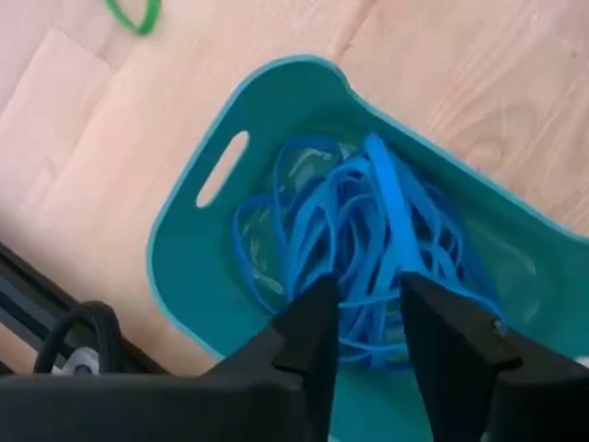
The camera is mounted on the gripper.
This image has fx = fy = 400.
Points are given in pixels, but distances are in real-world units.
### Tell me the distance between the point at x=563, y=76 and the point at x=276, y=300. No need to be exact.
It's about 16 cm.

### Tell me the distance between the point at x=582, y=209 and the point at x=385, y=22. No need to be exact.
It's about 12 cm.

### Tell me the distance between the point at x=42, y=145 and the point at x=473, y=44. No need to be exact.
It's about 22 cm.

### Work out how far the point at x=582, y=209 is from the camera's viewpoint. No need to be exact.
Maybe 16 cm.

